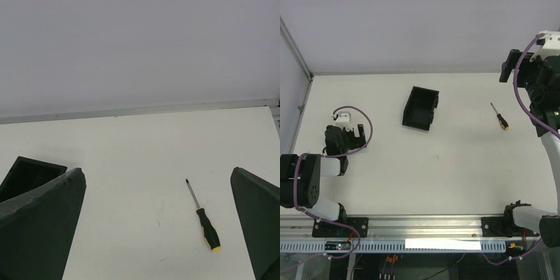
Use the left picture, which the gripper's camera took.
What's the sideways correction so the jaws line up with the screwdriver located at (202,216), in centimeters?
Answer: Approximately 8.4cm right.
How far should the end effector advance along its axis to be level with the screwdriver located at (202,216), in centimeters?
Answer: It's 12.4cm.
